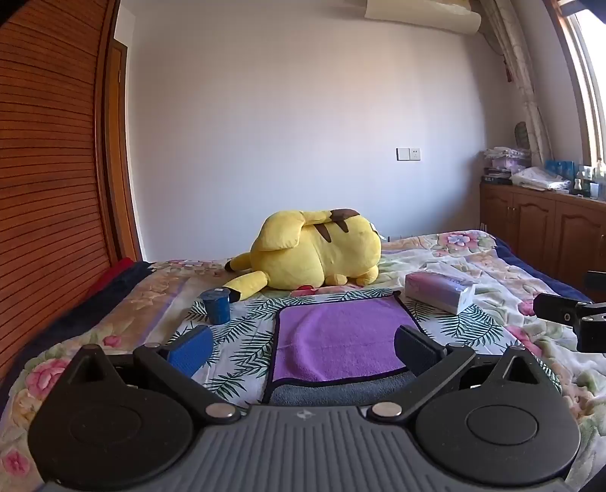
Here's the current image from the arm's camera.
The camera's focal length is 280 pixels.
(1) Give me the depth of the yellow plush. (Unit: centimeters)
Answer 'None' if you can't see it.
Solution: 78
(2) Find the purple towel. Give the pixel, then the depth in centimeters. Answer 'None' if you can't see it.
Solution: <341, 341>, 49 cm
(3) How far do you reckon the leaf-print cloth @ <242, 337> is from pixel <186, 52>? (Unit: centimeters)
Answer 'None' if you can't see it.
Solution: 192
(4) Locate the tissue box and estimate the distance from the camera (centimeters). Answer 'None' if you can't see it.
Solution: <439, 291>, 55 cm
